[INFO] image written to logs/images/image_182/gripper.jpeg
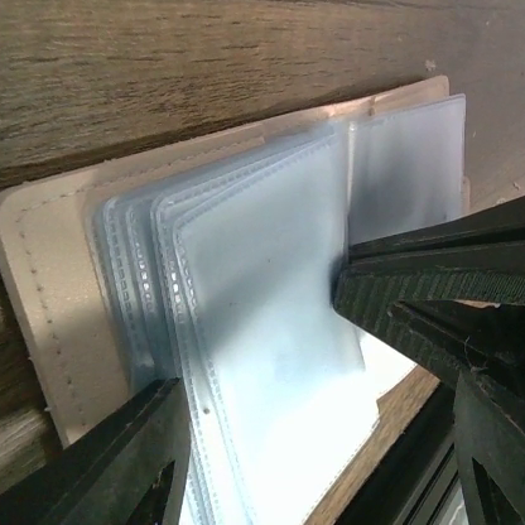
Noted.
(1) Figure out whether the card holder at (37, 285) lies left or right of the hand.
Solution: Left
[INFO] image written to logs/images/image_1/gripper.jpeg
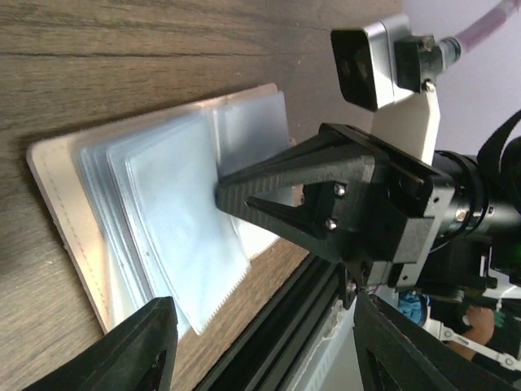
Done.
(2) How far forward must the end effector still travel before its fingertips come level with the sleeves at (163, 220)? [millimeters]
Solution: 51 millimetres
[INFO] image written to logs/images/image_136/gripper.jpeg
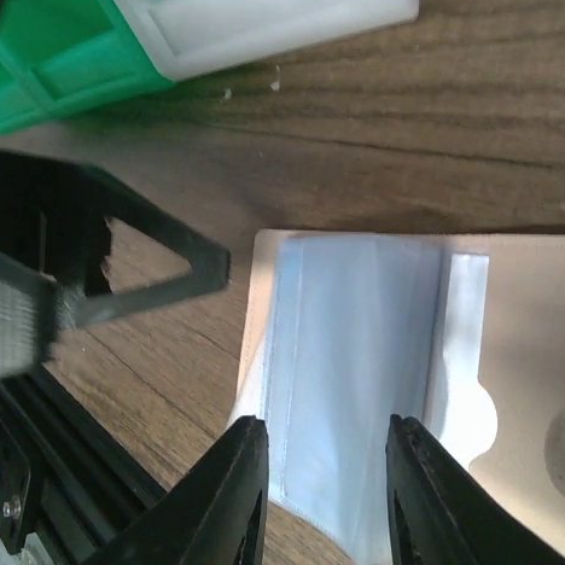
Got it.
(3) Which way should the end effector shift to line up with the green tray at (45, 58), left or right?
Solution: Left
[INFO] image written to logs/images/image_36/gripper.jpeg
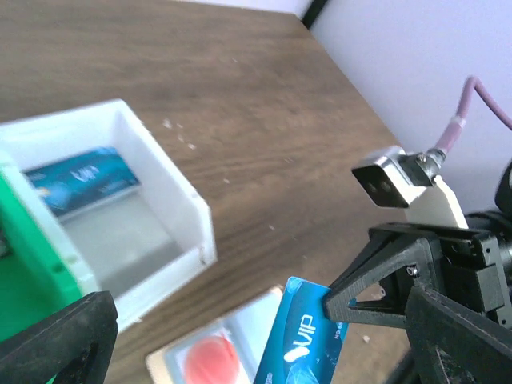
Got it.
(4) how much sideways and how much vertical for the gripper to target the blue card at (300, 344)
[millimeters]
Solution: 27 millimetres right; 106 millimetres down
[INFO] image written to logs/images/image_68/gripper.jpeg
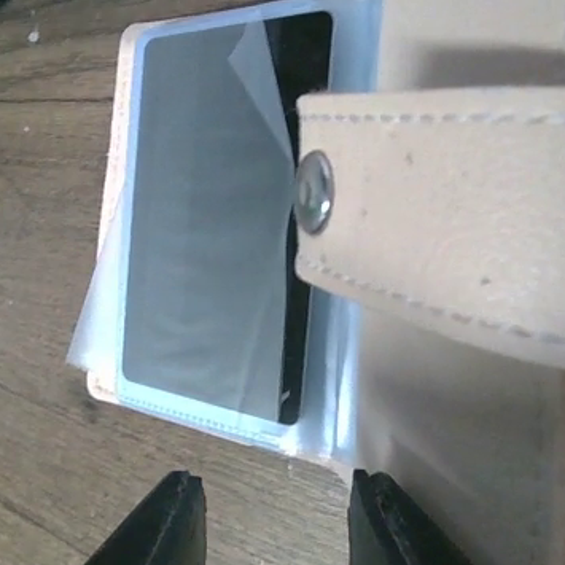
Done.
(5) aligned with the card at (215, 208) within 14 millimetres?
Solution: Nope
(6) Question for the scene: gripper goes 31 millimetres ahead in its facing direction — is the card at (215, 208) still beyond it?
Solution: Yep
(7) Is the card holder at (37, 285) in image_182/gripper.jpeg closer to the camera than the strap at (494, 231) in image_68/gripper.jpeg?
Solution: Nope
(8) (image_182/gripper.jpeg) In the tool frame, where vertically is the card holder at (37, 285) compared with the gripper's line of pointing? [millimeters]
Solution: 30 millimetres up
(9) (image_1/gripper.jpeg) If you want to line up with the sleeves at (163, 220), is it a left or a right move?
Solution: Left
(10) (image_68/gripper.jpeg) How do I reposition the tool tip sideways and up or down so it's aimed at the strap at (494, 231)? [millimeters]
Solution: 17 millimetres right; 54 millimetres up
